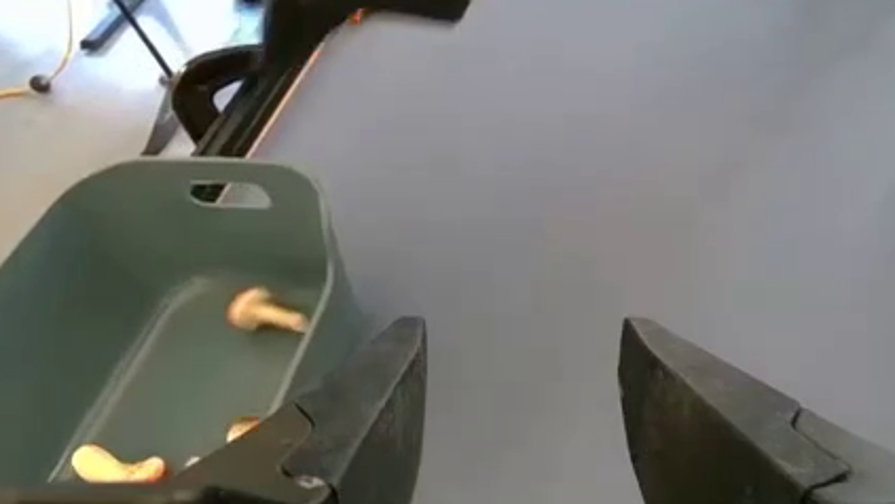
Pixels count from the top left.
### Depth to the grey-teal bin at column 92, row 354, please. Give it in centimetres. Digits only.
31.6

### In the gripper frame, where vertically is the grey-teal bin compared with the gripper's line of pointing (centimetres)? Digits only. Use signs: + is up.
-10.8

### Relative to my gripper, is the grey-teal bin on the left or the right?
left

